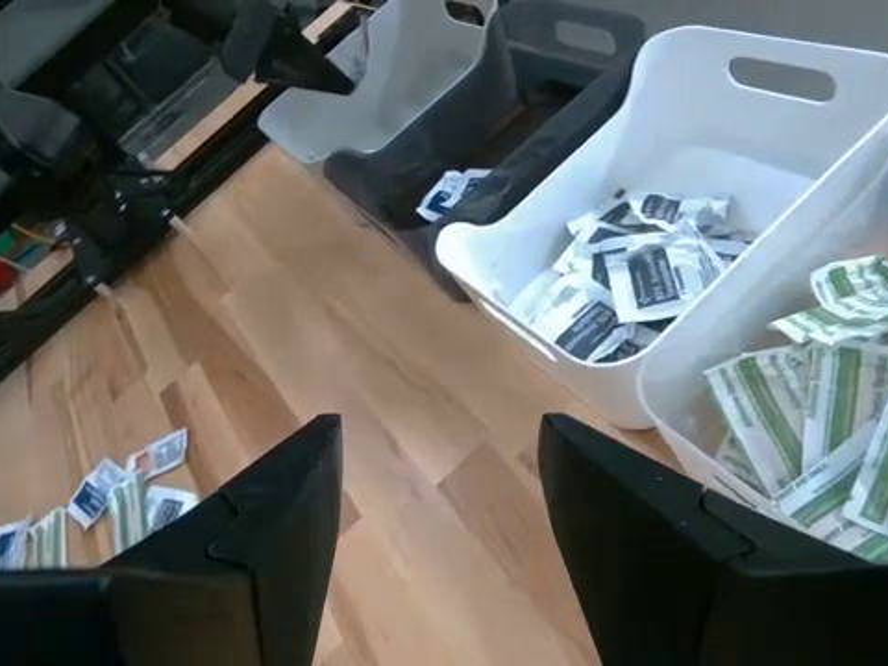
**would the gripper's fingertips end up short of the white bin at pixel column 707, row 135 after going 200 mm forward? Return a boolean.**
true

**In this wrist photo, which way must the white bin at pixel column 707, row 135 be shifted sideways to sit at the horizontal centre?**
left

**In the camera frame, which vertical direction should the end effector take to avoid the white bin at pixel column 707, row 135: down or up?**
down

